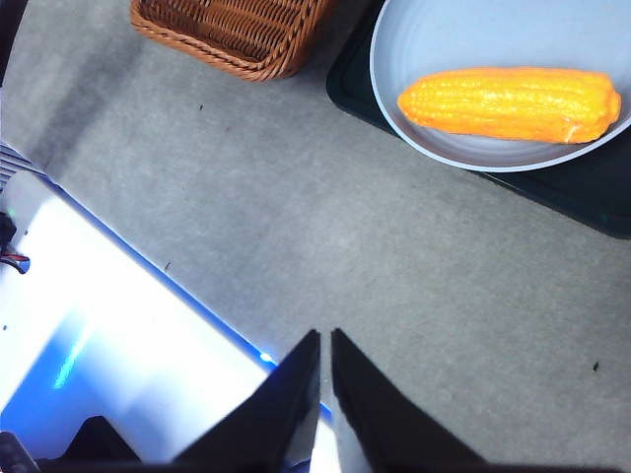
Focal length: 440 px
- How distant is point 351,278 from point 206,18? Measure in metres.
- about 0.302 m
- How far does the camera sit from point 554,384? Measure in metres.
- about 0.280 m
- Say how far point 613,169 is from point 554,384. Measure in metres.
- about 0.143 m
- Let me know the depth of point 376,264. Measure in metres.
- about 0.341 m
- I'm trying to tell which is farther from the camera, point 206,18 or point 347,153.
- point 206,18
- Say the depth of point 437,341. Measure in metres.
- about 0.312 m
